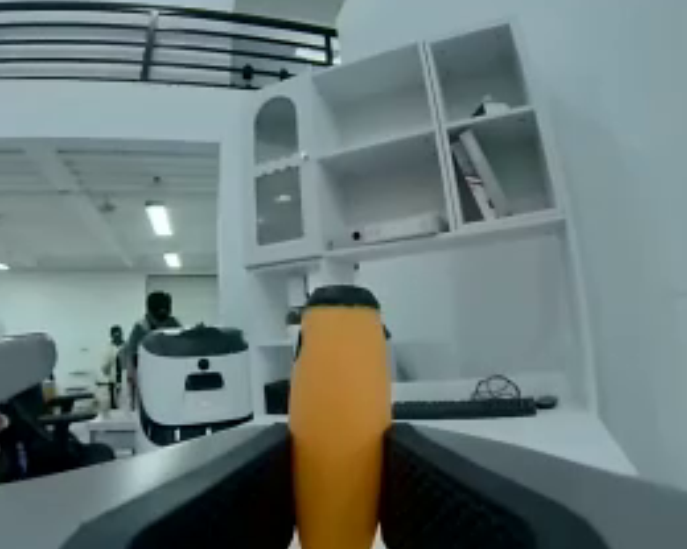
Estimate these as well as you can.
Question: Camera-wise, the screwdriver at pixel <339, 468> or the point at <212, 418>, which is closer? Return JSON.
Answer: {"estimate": "screwdriver at pixel <339, 468>"}

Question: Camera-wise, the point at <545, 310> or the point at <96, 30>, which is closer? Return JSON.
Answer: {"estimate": "point at <545, 310>"}

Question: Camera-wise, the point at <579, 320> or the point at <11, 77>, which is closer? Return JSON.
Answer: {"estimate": "point at <579, 320>"}

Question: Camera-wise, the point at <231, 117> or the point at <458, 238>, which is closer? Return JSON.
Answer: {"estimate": "point at <458, 238>"}

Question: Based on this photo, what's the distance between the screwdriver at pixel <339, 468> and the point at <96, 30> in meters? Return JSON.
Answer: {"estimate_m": 3.63}

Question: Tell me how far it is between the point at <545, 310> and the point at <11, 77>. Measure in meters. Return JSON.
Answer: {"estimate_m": 3.59}

